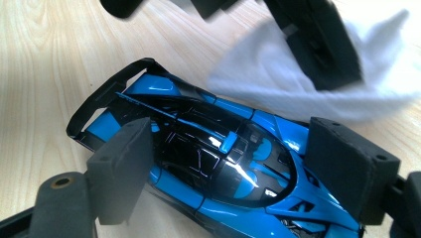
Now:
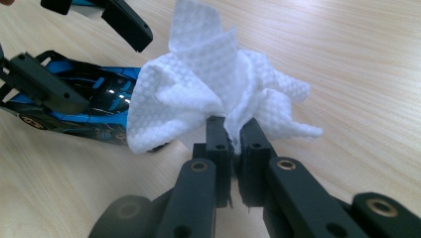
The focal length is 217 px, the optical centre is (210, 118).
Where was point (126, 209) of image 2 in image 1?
on the gripper
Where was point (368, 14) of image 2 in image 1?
out of view
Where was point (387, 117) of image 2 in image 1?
out of view
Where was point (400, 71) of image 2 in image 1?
out of view
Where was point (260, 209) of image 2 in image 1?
out of view
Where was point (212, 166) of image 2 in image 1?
on the gripper
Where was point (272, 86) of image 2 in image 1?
out of view
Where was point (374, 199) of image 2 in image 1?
on the gripper
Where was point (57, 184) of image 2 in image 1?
out of view
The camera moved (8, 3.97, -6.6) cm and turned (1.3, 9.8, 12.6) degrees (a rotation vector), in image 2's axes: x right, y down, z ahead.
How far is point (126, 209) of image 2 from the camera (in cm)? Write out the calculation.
Same point in image 1: it moves with the camera, so can't triangulate
Depth by eye: about 5.4 cm
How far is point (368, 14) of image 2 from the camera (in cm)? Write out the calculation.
Same point in image 1: out of view, so can't triangulate
Depth by eye: about 24.2 cm
